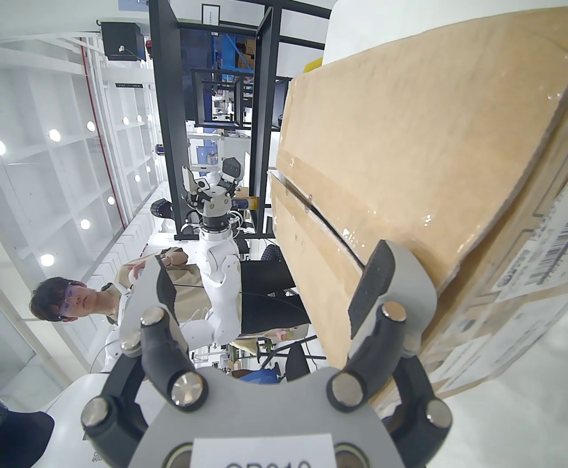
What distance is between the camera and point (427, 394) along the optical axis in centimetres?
6.2

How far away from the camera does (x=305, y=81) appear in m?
0.216

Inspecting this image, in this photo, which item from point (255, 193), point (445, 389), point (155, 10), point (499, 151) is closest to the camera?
point (499, 151)

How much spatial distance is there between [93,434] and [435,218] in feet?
0.434

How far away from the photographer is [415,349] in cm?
7.1

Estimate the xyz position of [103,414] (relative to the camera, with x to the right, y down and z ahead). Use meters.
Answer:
(-0.048, 0.050, 0.055)

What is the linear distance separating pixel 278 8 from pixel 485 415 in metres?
0.958

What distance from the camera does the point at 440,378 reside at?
0.133 meters

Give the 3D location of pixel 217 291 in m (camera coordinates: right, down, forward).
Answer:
(-0.159, 0.161, 0.571)

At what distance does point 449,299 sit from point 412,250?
25 millimetres

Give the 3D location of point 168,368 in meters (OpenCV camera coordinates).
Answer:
(-0.032, 0.040, 0.062)

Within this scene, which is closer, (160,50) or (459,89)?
(459,89)

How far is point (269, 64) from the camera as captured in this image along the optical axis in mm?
654

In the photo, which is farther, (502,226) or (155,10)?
(155,10)

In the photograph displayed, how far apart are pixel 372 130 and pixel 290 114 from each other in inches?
6.49

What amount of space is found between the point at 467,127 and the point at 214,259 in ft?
1.683

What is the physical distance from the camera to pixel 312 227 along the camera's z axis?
201 millimetres

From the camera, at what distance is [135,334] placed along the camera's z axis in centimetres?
7.4

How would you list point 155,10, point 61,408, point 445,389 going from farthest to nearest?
point 155,10 > point 61,408 > point 445,389

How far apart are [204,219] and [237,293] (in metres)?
0.240

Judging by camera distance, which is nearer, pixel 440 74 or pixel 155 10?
pixel 440 74

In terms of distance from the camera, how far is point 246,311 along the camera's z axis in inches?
33.26

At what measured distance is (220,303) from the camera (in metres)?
0.593
